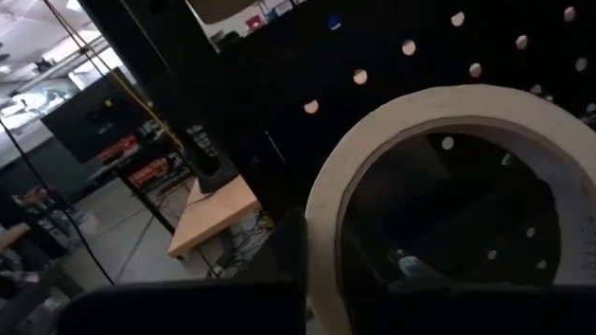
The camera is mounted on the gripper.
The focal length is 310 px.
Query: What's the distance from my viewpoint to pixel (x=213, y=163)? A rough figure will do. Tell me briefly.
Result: Looks like 1.3 m.
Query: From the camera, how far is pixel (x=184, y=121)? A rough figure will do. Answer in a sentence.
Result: It's roughly 1.2 m from the lens.
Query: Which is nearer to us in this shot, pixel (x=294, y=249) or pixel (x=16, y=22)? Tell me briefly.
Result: Should be pixel (x=294, y=249).
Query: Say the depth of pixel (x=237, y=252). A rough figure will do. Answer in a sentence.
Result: Its depth is about 2.0 m.
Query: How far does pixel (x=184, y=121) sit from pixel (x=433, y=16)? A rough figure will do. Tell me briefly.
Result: 1.2 m or so.
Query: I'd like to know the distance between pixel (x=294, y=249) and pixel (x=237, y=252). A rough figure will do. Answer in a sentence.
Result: They're about 2.1 m apart.
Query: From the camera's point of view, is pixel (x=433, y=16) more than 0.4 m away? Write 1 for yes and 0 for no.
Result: 0
